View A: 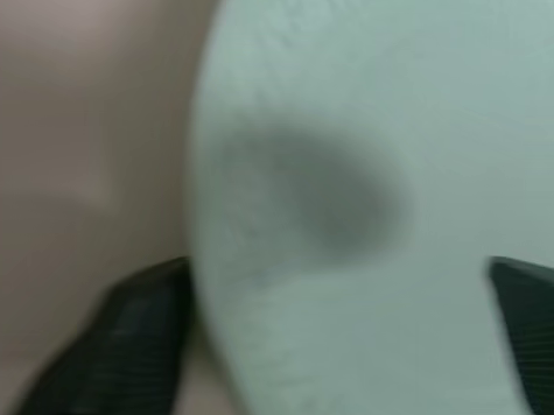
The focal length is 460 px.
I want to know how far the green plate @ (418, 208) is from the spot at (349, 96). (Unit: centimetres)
Approx. 3.5 cm.

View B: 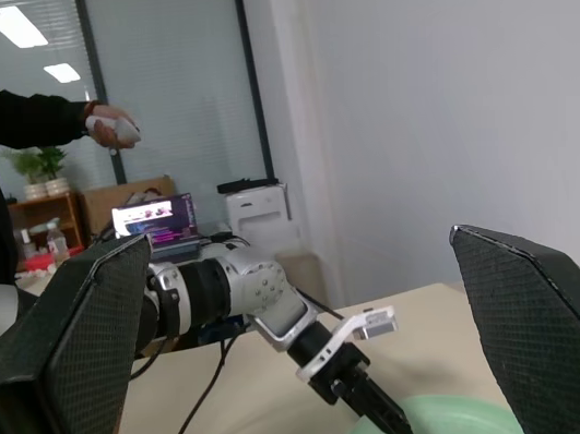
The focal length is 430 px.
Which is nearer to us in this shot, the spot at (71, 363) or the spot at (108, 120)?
The spot at (71, 363).

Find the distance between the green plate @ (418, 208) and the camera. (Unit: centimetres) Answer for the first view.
Approx. 12.1 cm.

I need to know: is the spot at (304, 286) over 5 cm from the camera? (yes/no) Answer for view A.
Yes.

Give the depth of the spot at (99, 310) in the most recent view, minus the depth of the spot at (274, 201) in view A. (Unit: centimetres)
-3.5 cm.

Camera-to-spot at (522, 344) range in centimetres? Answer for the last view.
Approx. 7.8 cm.

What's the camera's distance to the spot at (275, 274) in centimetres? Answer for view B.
Approx. 42.3 cm.

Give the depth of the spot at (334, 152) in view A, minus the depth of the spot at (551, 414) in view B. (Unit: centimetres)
4.1 cm.

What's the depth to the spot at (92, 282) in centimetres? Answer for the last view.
Approx. 6.9 cm.

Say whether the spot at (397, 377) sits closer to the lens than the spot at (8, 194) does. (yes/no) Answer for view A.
No.

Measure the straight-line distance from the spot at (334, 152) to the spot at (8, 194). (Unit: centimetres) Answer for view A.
Approx. 6.9 cm.

